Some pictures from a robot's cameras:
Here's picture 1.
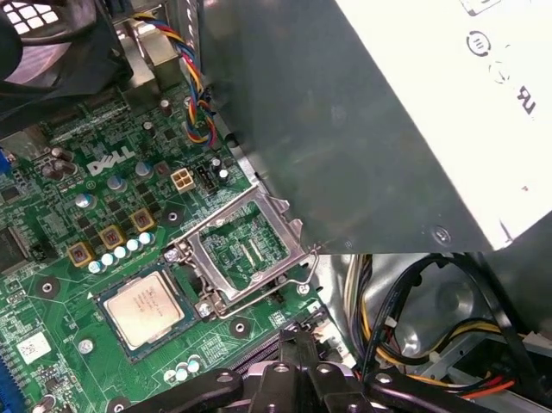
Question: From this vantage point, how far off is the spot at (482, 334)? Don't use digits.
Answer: twenty-three centimetres

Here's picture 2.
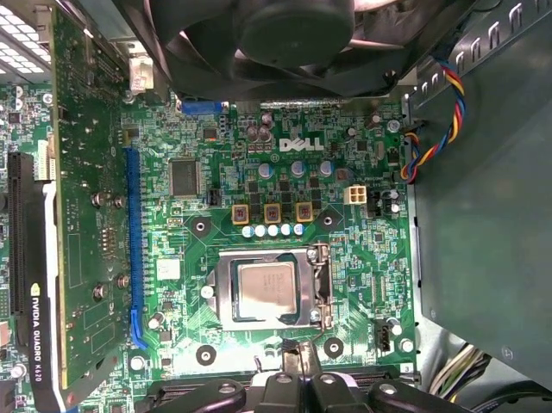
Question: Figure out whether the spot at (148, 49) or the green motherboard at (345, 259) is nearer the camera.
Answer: the spot at (148, 49)

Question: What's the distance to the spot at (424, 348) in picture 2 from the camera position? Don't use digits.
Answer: twenty-one centimetres

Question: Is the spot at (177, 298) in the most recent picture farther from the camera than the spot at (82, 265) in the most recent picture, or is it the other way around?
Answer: the spot at (177, 298) in the most recent picture

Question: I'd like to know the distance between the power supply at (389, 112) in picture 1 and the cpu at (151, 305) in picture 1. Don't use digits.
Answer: sixteen centimetres

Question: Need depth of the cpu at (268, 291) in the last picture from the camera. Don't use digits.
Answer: twenty centimetres

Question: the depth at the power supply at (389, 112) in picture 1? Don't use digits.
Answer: eight centimetres

